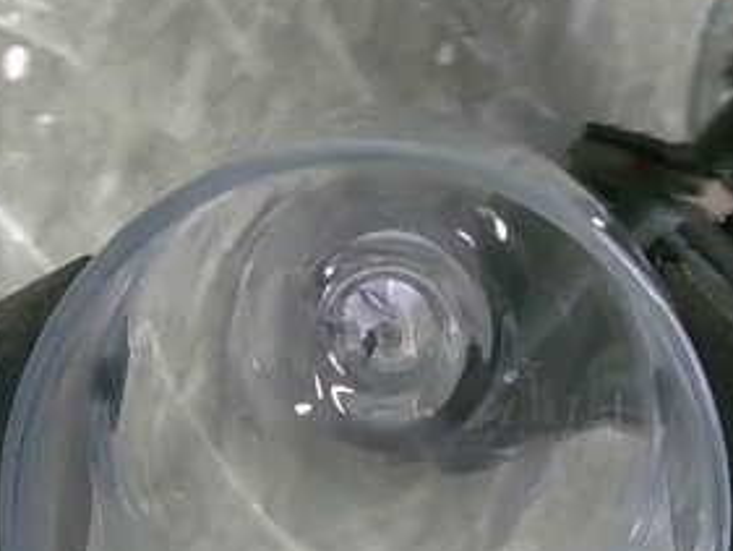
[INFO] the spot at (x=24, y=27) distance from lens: 24.2 cm.
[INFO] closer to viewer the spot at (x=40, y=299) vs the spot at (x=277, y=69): The spot at (x=40, y=299).
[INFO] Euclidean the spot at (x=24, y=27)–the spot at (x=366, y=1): 10.7 cm.
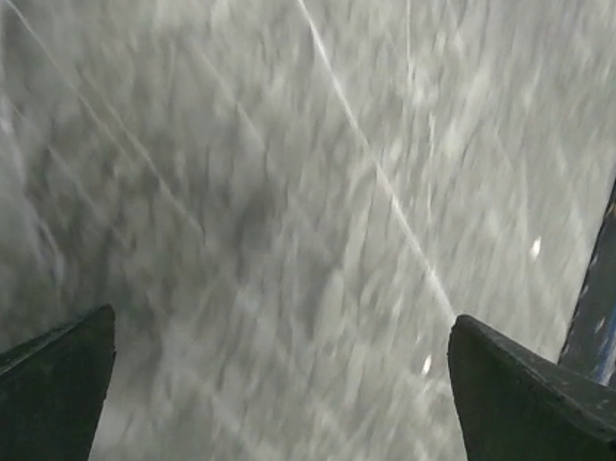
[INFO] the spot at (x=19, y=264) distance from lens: 13.6 cm.
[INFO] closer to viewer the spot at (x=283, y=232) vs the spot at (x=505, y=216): The spot at (x=283, y=232).
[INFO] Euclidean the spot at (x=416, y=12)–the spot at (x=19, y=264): 17.2 cm.
